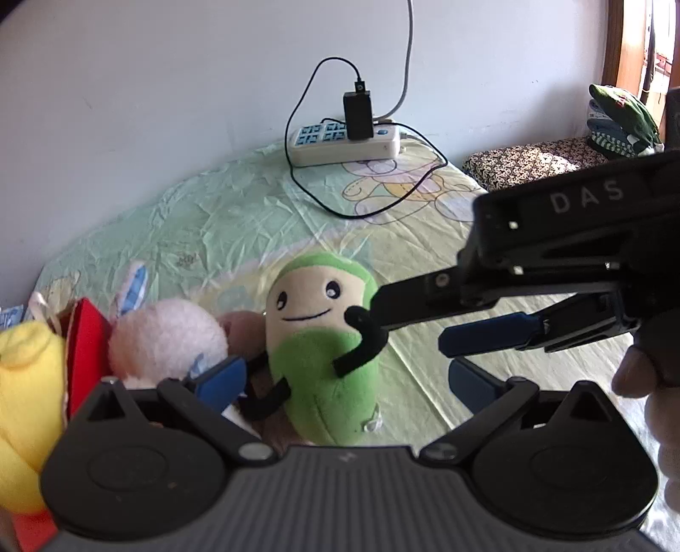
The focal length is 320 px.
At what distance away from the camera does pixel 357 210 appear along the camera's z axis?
362 mm

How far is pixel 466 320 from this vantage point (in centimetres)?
25.0

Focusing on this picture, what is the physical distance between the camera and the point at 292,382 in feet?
0.53

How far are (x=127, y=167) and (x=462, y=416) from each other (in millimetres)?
598

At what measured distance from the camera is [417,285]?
0.12 m

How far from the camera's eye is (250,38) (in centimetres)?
37.6

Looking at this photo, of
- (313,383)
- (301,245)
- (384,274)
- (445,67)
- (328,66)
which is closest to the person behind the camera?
(313,383)

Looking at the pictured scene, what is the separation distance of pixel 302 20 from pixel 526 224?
0.54 metres

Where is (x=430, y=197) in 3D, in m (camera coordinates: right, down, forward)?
(0.097, -0.103, 0.364)

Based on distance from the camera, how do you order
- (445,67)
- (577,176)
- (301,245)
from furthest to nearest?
1. (445,67)
2. (301,245)
3. (577,176)

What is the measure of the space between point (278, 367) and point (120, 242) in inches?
16.24

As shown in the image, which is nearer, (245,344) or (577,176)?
(577,176)

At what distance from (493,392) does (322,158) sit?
412 millimetres

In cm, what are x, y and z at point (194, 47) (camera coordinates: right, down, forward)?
(-24.5, -36.9, 34.7)

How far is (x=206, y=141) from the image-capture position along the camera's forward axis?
470 mm

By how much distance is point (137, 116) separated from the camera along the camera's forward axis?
378 millimetres

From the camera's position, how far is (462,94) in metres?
0.59

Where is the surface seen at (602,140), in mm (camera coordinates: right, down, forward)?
(741, -419, 636)

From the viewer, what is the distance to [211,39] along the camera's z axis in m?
0.35

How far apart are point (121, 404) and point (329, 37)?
581 mm

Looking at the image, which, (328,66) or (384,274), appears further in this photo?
(328,66)

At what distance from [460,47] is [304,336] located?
26.86 inches

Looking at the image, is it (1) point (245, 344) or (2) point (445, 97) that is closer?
(1) point (245, 344)
